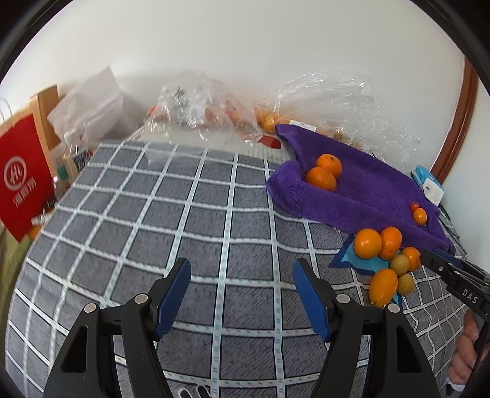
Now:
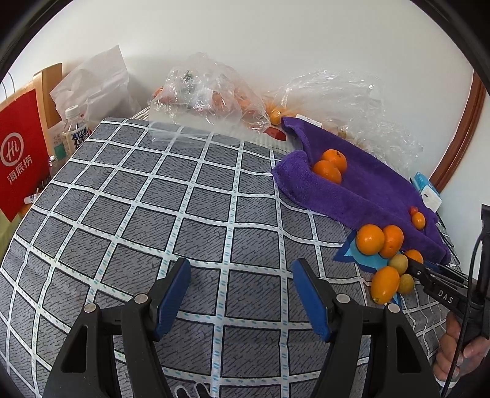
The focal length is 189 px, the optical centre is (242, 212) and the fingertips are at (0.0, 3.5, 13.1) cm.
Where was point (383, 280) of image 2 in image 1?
[381, 283]
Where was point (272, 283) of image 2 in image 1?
[265, 295]
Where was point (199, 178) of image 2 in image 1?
[195, 196]
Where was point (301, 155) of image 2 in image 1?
[293, 165]
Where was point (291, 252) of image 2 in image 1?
[285, 262]
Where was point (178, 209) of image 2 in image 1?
[176, 228]
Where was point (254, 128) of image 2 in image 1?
[247, 141]
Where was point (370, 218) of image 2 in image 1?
[366, 221]
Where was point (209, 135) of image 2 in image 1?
[204, 151]
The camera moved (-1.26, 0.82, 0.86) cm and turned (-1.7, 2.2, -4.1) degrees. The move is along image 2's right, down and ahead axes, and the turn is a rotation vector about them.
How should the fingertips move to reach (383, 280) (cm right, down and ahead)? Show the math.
In image 1: (381, 283)
Lens distortion: too large to triangulate
Depth ≈ 12.6 cm
Right of the camera ≈ 12.7 cm
Down from the camera ≈ 6.2 cm
Offset = (right, down, depth) - fingertips = (12.7, 6.2, 12.6) - (0.0, 3.5, 13.1) = (12.7, 2.7, -0.5) cm
Would the fingertips close on that exact spot? no
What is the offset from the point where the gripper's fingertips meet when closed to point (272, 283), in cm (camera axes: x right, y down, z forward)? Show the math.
In image 1: (265, 295)
Lens distortion: small
Corrected for the turn = (265, 295) rotated by (1.7, -2.2, 4.1) degrees = (252, 289)
Parallax in x = 252 - 272 = -20 px
Pixels from centre = 252 - 242 = 10 px
Depth = (focal length · move right - pixels from centre · move ahead) / parallax = (189 · (-1.26) - 10 · 0.86) / (-20) = (-238.14 - 8.6) / (-20) = -246.74 / (-20) = 12.3 cm
Right of the camera ≈ 2.1 cm
Down from the camera ≈ 4.9 cm
Offset = (right, down, depth) - fingertips = (2.1, 4.9, 12.3) - (0.0, 3.5, 13.1) = (2.1, 1.4, -0.8) cm
Would the fingertips close on that exact spot? maybe
